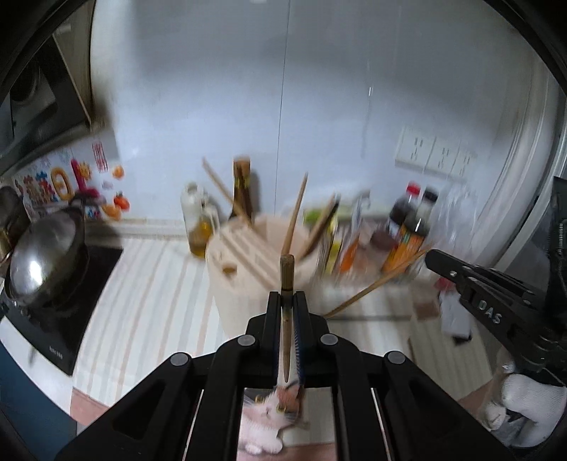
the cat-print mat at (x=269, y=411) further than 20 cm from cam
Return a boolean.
true

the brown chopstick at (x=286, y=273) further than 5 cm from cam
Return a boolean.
true

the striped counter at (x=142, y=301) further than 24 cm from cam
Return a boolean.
true

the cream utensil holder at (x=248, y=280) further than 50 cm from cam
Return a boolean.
false

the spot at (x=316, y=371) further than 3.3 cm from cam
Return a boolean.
true

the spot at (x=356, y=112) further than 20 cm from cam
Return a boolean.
true

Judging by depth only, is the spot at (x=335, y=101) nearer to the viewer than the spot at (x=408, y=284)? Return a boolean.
true

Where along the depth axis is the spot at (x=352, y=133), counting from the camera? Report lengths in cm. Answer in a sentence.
From the lens, the spot at (x=352, y=133) is about 38.2 cm away.

